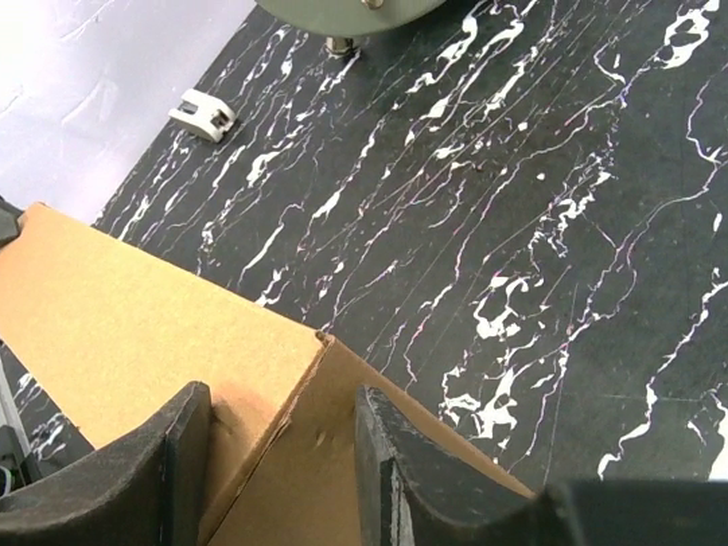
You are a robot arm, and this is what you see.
the box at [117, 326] left-right relation to gripper: left
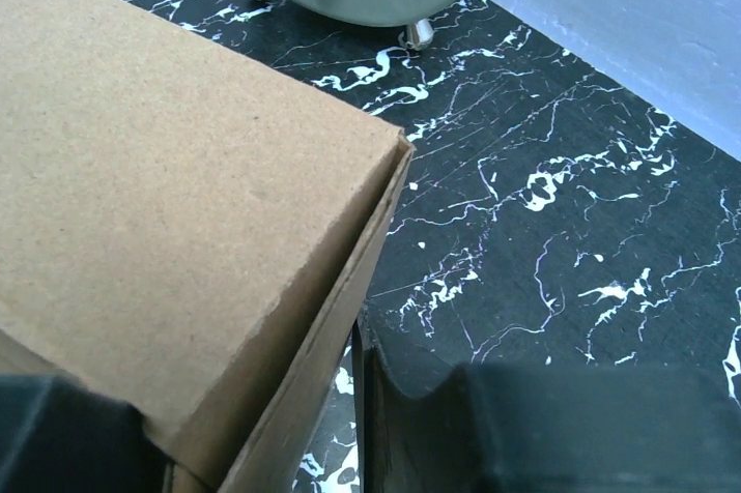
the box at [147, 193] left-right relation to gripper: left
